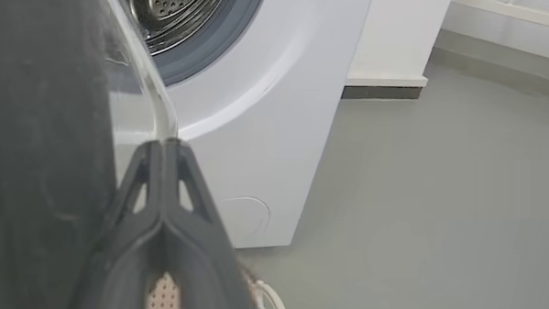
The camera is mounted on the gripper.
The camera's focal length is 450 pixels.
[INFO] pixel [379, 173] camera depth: 1114 mm
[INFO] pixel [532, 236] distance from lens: 1038 mm
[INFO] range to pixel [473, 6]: 1977 mm
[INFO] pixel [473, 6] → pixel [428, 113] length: 790 mm
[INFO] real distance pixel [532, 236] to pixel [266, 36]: 761 mm
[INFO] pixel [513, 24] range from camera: 1966 mm
